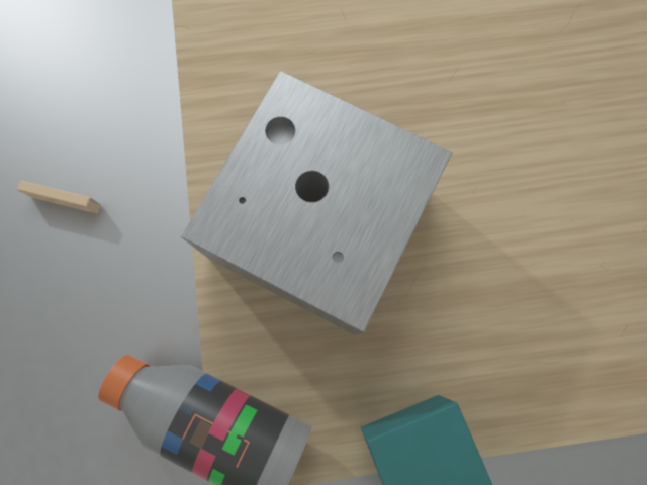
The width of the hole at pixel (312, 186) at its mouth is 0.8 inches.
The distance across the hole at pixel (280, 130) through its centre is 0.7 inches.
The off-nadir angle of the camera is 12°.
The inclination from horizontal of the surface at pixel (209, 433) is 5°.
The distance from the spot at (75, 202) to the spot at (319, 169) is 6.8 inches.
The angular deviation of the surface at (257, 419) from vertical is 44°.
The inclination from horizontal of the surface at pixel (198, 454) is 23°.
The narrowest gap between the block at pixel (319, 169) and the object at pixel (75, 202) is 3.4 inches.
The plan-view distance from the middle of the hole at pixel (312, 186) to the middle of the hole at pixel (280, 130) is 1.5 inches.
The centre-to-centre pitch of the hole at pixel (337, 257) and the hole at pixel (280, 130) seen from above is 3.2 inches.
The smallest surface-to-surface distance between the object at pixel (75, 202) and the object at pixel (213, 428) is 4.1 inches.
